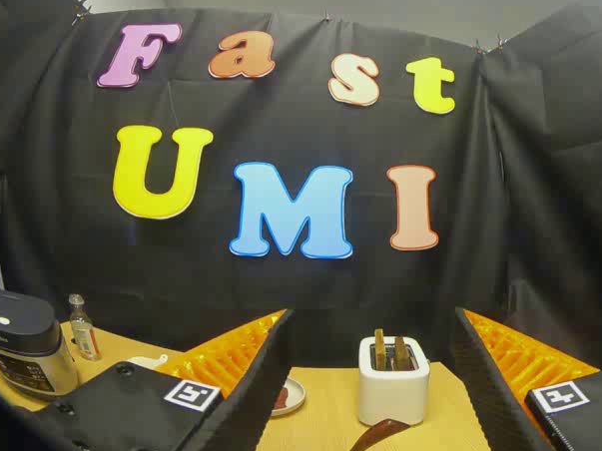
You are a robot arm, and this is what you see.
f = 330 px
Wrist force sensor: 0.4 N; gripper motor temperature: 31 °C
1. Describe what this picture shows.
A gripper with orange and black fingers reaches over a wooden table holding a white box-shaped item with two brown pieces sticking out, a plate, a bottle and a dark-lidded container, in front of a black cloth with colorful letters reading "Fast UMI".
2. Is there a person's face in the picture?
No, there is no person's face in the picture.
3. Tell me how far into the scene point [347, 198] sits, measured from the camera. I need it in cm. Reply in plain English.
The range from the camera to point [347, 198] is 99.1 centimetres.
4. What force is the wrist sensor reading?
The wrist force sensor reads 0.4 N.
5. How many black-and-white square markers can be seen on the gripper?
Two markers
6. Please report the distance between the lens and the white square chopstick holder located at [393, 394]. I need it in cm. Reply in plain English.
The image puts the white square chopstick holder located at [393, 394] at a depth of 46.9 centimetres.
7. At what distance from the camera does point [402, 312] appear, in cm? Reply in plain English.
Measured from the camera, point [402, 312] is 96.3 centimetres away.
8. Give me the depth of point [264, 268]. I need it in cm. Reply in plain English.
The depth of point [264, 268] is 96.8 centimetres.
